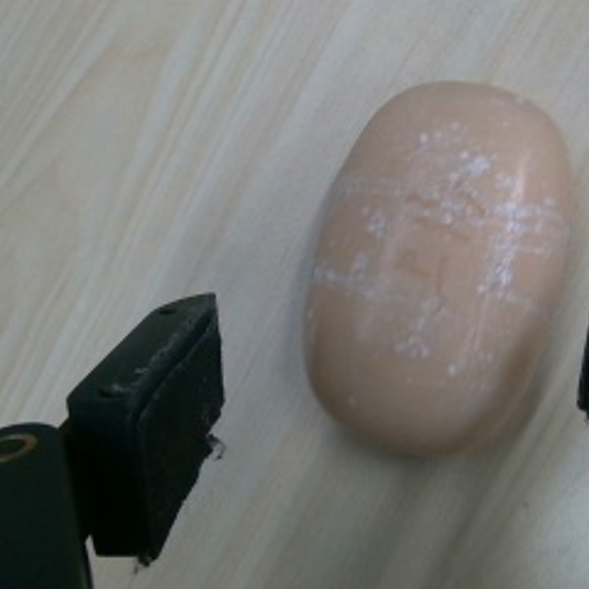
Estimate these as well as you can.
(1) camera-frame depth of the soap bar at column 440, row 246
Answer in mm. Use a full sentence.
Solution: The camera is separated from the soap bar at column 440, row 246 by 119 millimetres.
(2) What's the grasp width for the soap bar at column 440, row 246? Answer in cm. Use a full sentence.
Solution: To grasp the soap bar at column 440, row 246, the gripper must open about 5.6 centimetres.
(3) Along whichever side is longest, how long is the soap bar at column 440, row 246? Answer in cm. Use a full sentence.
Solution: At full length, the soap bar at column 440, row 246 measures close to 8.9 centimetres.
